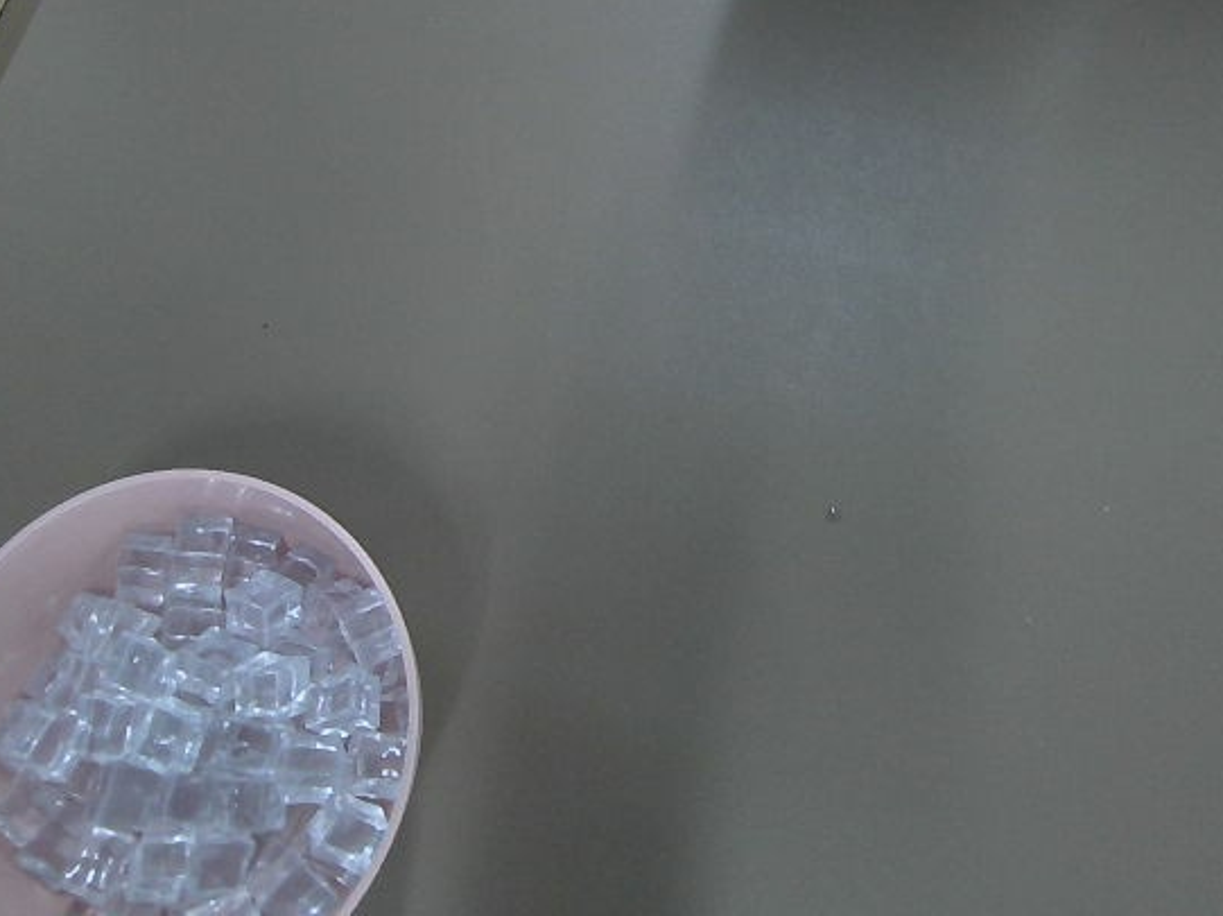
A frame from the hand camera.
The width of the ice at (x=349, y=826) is 0.028 m.
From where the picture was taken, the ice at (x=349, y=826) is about 0.405 m away.
